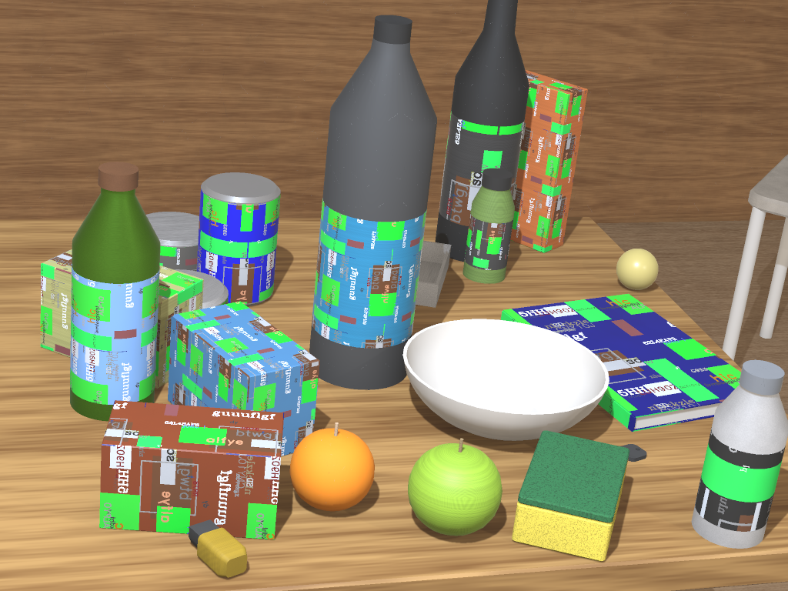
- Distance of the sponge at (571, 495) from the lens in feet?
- roughly 4 ft
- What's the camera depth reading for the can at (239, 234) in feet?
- roughly 4 ft
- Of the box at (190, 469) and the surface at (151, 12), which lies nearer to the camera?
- the box at (190, 469)
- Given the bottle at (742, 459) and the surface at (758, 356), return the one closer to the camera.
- the bottle at (742, 459)
